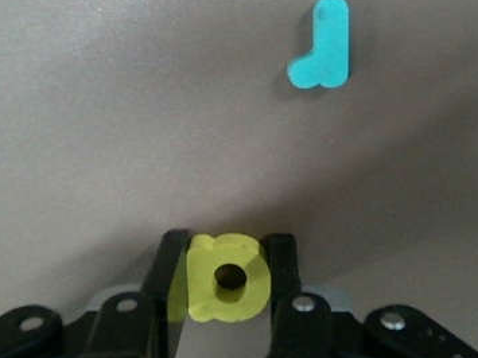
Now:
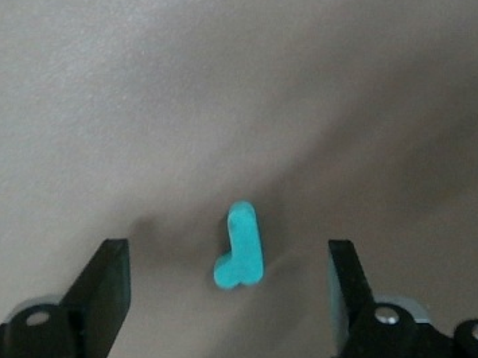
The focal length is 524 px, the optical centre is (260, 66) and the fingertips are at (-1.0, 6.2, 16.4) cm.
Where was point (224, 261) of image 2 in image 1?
[303, 58]
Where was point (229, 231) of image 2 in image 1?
[314, 23]
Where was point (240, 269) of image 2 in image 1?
[321, 70]
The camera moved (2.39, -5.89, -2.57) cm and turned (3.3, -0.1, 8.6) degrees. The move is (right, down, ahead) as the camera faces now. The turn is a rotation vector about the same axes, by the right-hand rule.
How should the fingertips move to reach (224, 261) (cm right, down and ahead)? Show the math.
In image 1: (303, 58)
Lens distortion: small
Without the rotation = (303, 58) rotated by (-3.3, 0.1, -8.6) degrees = (305, 82)
Shift in y = 82 − 261 = -179 px
Pixels from centre = 82 − 66 = 16 px
Depth = (focal length × move down − pixels from centre × move ahead) / shift = (524 × (-5.89) − 16 × (-2.57)) / (-179) = (-3086.36 − (-41.12)) / (-179) = -3045.24 / (-179) = 17.0 cm
Right of the camera = (x − centre x) × depth / focal length = (224 − 260) × 17.0 / 524 = -1.2 cm
Down from the camera = (y − centre y) × depth / focal length = (261 − 66) × 17.0 / 524 = 6.3 cm
From the fingertips = (right, down, depth) − fingertips = (-1.2, 6.3, 17.0) − (-1.0, 6.2, 16.4) = (-0.2, 0.1, 0.6) cm
Is that point where the fingertips would close? maybe
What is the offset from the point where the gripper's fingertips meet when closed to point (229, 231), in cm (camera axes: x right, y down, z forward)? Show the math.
In image 1: (314, 23)
Lens distortion: small
Without the rotation = (314, 23) rotated by (-3.3, 0.1, -8.6) degrees = (310, 46)
Shift in y = 46 − 231 = -185 px
Pixels from centre = 46 − 66 = -20 px
Depth = (focal length × move down − pixels from centre × move ahead) / shift = (524 × (-5.89) − (-20) × (-2.57)) / (-185) = (-3086.36 − 51.4) / (-185) = -3137.76 / (-185) = 17.0 cm
Right of the camera = (x − centre x) × depth / focal length = (229 − 260) × 17.0 / 524 = -1.0 cm
Down from the camera = (y − centre y) × depth / focal length = (231 − 66) × 17.0 / 524 = 5.4 cm
From the fingertips = (right, down, depth) − fingertips = (-1.0, 5.4, 17.0) − (-1.0, 6.2, 16.4) = (0.0, -0.8, 0.6) cm
Is that point where the fingertips would close? maybe
